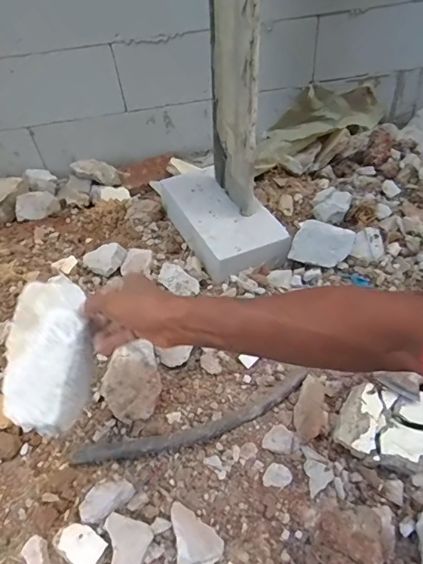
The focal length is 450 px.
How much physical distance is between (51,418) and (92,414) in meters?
0.380

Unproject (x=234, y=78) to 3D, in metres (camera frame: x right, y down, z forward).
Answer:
(0.050, -0.425, 0.937)

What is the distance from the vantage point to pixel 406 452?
0.724 metres

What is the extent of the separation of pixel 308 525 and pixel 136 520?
28.5cm

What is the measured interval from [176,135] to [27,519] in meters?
1.173

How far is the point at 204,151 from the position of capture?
5.068 ft

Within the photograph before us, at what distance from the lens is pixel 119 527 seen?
28.74 inches

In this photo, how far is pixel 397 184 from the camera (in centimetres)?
133.7

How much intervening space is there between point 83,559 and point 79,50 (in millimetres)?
1244

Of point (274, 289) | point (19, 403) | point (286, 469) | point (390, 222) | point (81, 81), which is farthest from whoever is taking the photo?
point (81, 81)

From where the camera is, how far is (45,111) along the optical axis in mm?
1399

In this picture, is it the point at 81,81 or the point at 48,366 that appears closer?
the point at 48,366

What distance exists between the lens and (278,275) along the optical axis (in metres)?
1.071

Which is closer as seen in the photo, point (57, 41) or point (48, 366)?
point (48, 366)

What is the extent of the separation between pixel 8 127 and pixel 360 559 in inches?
56.82

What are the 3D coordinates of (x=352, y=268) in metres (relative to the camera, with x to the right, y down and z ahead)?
(0.353, -0.033, 1.102)

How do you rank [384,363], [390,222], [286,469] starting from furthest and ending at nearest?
[390,222], [286,469], [384,363]

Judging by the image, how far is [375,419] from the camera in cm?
77.5

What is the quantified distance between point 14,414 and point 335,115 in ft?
4.737

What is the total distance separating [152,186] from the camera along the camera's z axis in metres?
1.479

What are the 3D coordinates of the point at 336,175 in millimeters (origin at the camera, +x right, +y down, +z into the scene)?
(416, -354, 1466)

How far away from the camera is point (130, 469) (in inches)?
32.75

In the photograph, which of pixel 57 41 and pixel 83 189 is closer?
pixel 57 41
